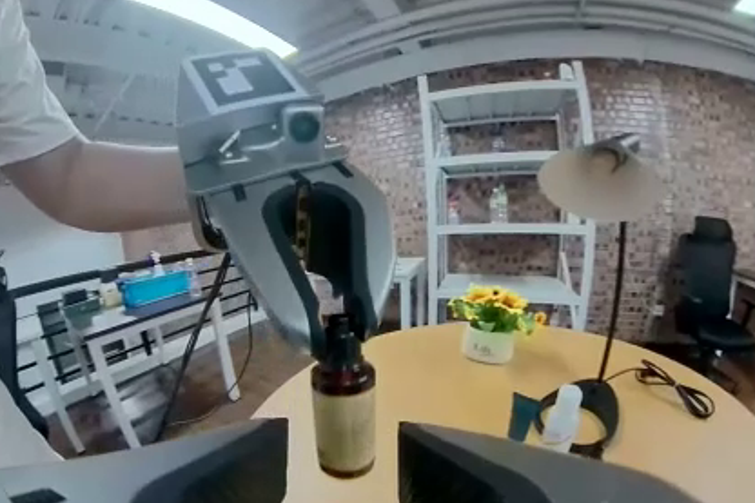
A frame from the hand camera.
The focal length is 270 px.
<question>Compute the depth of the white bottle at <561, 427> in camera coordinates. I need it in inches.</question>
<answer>It's 10.0 in away.</answer>
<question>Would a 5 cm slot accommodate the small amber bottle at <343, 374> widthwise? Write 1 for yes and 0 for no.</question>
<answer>1</answer>
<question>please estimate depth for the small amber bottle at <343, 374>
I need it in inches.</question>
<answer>Its depth is about 4.1 in.</answer>
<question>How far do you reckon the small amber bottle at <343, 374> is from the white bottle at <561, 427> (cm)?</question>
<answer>It's about 32.3 cm.</answer>
